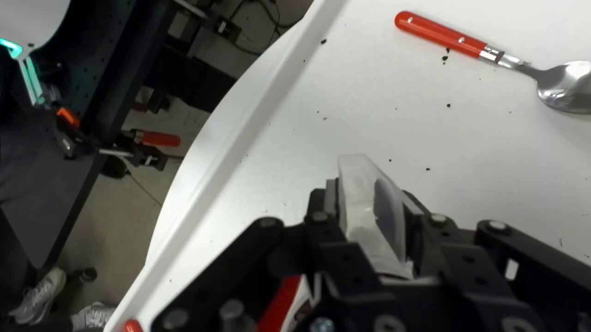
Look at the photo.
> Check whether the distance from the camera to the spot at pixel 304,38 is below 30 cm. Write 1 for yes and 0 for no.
0
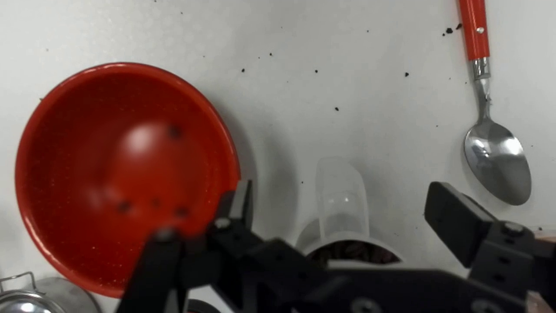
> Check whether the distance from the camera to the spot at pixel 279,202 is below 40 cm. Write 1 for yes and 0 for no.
1
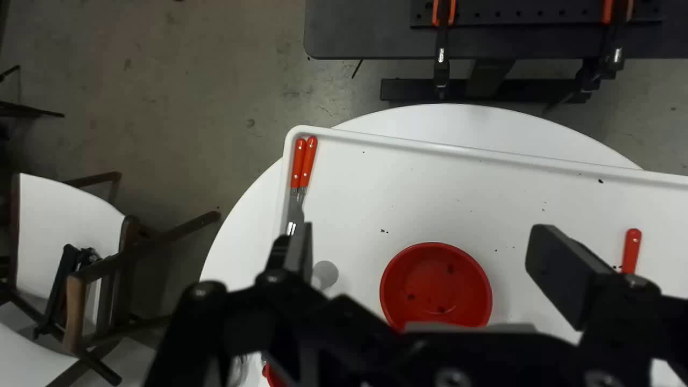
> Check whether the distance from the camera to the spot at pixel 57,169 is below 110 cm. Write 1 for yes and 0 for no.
0
